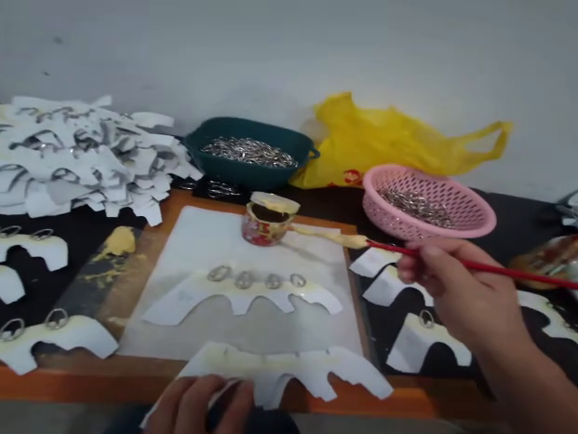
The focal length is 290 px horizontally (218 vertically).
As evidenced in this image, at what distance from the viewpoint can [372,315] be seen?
0.374m

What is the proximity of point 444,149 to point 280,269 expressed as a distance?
405 mm

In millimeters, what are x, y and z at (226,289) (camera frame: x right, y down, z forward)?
(-77, 119, 347)

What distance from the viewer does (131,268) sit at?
13.36 inches

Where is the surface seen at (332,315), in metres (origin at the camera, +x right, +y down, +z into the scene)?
(0.054, 0.164, 0.357)

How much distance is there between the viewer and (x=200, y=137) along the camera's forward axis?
0.521 meters

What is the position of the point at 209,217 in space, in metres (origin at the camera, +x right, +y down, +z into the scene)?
(-0.124, 0.001, 0.442)

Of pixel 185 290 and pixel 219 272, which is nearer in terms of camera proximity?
pixel 185 290

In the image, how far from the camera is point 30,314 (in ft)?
0.891

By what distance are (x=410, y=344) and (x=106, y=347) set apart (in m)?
0.340

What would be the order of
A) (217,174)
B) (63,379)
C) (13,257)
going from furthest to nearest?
(217,174)
(13,257)
(63,379)

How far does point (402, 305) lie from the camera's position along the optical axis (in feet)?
1.303

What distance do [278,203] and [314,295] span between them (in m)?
0.165

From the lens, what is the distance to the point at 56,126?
1.191 feet

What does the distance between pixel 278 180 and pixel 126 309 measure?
350mm

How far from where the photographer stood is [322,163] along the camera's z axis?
55.5cm

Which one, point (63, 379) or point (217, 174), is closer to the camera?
point (63, 379)

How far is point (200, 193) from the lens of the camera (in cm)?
49.3

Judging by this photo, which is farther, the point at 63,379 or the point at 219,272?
the point at 219,272

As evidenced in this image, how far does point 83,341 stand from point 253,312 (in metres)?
0.173

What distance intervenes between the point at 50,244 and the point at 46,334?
14.1 cm

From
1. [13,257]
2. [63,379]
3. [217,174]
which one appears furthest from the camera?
[217,174]

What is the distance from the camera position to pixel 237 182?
1.675 ft
